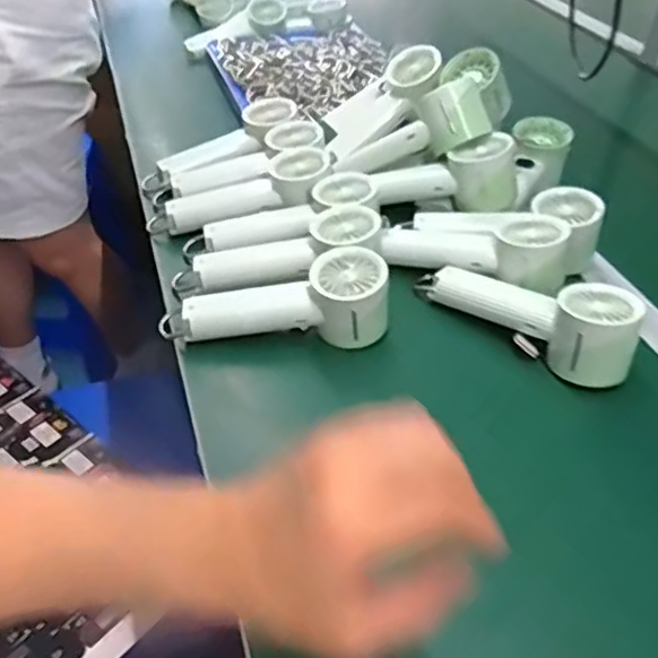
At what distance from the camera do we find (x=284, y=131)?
765 mm

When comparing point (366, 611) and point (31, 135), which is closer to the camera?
point (366, 611)

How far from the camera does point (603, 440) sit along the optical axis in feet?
1.813

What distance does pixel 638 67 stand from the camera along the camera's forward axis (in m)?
1.196

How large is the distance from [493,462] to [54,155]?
829 millimetres

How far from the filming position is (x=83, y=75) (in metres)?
1.006

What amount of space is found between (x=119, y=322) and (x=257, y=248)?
1.156m

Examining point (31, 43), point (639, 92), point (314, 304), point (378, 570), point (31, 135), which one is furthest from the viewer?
point (639, 92)

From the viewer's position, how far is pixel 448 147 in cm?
71.7

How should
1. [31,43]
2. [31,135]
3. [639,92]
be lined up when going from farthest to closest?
[639,92] > [31,135] > [31,43]

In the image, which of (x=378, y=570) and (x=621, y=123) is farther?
(x=621, y=123)

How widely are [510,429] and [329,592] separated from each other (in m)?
0.319

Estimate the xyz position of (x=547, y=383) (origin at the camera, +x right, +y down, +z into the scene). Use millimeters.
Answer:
(182, 46, 578)

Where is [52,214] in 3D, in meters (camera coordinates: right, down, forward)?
(-0.460, -0.191, 1.117)

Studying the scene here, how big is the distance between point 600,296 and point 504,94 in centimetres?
31.6

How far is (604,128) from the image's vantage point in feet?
4.236

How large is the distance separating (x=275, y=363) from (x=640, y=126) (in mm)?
915

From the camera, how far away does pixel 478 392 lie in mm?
595

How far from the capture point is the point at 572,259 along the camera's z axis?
667 millimetres

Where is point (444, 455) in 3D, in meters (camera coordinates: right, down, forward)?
(0.054, 0.059, 0.320)

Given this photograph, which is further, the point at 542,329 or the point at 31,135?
the point at 31,135

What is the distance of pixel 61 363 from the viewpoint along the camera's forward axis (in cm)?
158.9

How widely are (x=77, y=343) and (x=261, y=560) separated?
4.588 ft
